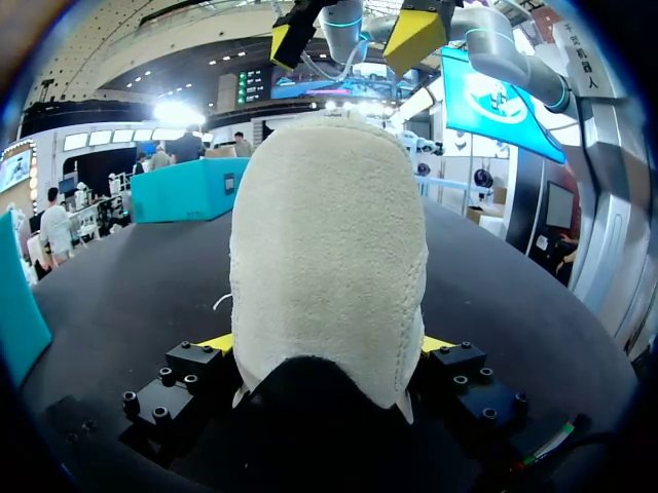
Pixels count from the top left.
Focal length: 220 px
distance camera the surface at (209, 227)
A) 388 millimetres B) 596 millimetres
A
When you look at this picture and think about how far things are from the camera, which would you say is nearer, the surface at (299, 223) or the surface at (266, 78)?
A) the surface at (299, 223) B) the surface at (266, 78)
A
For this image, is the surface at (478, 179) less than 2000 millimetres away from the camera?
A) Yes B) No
B
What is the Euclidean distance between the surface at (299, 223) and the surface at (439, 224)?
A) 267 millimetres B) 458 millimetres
B
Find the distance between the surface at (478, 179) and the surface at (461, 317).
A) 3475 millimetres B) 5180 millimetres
A
